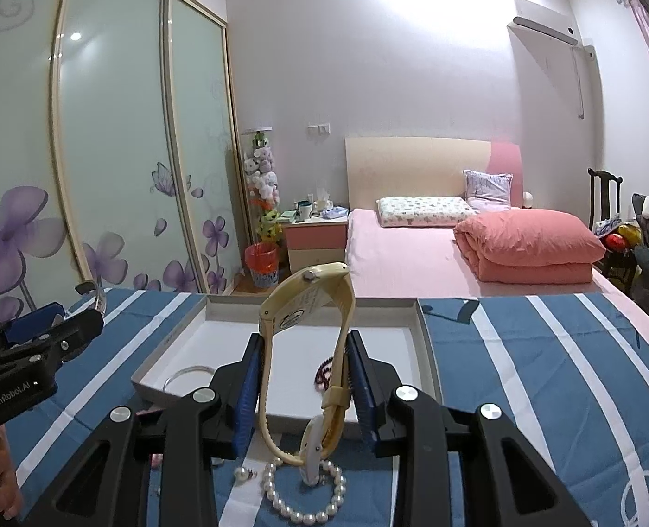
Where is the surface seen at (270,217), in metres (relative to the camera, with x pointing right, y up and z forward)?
(-0.419, 0.360, 2.173)

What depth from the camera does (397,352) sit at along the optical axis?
33.6 cm

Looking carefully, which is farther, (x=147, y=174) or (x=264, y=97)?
(x=264, y=97)

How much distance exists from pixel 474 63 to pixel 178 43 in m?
2.203

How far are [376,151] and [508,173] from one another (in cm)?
110.9

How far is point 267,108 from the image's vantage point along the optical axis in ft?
6.745

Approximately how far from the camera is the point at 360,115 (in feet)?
6.574

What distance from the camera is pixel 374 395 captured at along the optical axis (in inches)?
2.99

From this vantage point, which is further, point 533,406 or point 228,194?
point 228,194

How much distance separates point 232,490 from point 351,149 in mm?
2194

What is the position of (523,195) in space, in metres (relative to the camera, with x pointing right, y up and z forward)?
(1.673, 0.566, 1.922)

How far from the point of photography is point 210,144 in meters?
1.780

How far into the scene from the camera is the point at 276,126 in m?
2.106

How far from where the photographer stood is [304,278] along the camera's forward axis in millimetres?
113

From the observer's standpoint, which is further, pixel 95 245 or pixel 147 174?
pixel 147 174

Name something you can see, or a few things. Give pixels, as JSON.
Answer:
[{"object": "pearl bracelet", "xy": [304, 492]}, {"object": "cream wristwatch", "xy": [306, 311]}]

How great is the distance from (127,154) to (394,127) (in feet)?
6.022

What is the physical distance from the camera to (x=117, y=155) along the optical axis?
3.247ft
